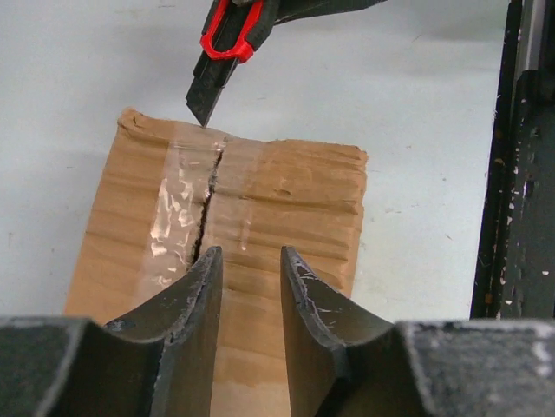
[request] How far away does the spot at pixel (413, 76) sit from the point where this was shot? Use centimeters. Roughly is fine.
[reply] Depth: 39 centimeters.
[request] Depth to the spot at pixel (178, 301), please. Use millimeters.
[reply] The depth is 98 millimeters.
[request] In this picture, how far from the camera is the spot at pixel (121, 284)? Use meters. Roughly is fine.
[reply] It's about 0.17 meters away.
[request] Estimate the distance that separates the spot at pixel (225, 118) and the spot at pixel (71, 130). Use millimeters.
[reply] About 216 millimeters apart.
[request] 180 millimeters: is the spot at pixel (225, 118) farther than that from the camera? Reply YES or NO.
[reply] YES
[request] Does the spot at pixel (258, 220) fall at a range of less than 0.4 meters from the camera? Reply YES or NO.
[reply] YES
